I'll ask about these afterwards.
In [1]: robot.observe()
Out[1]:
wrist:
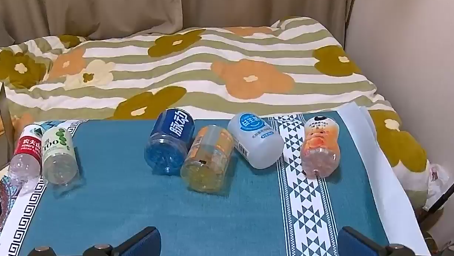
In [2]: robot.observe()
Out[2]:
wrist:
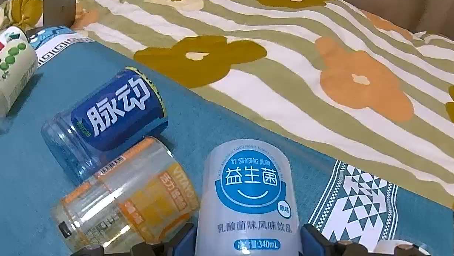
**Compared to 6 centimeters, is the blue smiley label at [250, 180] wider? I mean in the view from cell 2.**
nope

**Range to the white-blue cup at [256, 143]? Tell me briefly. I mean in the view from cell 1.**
That's 38.0 centimeters.

